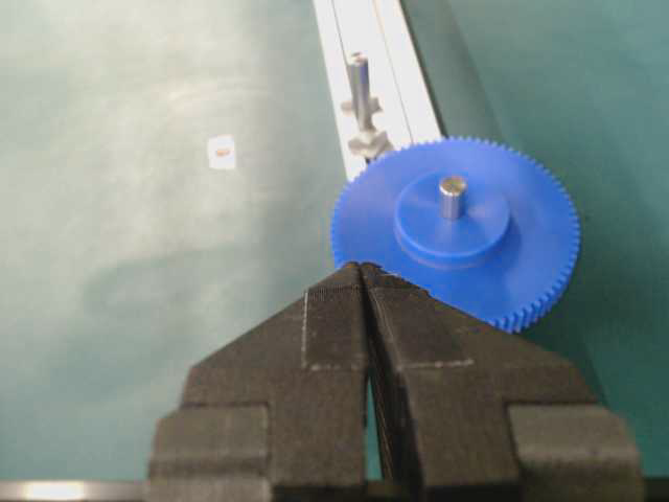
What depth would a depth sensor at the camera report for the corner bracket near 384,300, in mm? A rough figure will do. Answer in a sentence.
I can't tell, because I don't see any corner bracket.
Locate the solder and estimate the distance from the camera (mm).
I don't see the solder anywhere in the frame.
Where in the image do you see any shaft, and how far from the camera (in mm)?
358,78, 384 mm
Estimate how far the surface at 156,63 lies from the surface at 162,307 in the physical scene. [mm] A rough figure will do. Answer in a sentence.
The vector from the surface at 162,307 to the surface at 156,63 has a length of 238 mm.
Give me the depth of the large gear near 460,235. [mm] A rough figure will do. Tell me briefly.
The depth of the large gear near 460,235 is 318 mm.
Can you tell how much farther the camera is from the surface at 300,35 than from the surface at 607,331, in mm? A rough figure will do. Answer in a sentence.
The depth of the surface at 300,35 exceeds that of the surface at 607,331 by 184 mm.
